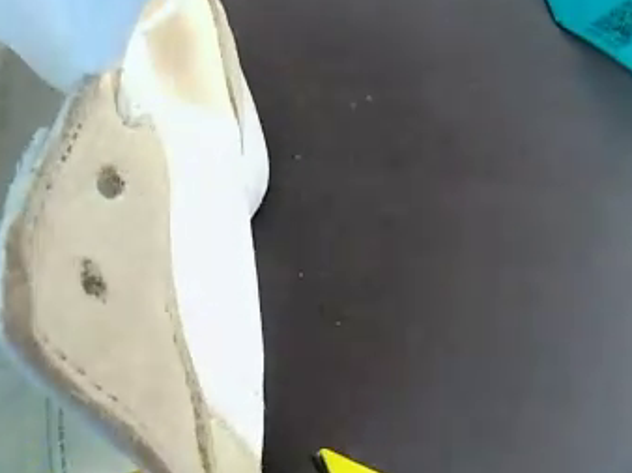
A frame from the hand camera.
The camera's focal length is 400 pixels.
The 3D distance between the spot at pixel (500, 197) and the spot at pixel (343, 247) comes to 8.1cm.
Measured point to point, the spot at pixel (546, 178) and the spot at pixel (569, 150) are 3.2cm apart.
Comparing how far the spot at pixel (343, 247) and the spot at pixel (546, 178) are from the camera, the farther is the spot at pixel (546, 178).
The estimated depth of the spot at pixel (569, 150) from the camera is 18.5cm.
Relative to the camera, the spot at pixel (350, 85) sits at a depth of 16.0cm.
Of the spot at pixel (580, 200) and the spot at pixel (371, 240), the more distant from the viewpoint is the spot at pixel (580, 200).
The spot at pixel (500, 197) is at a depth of 16.7cm.
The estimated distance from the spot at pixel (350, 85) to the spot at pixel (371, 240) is 6.7cm.
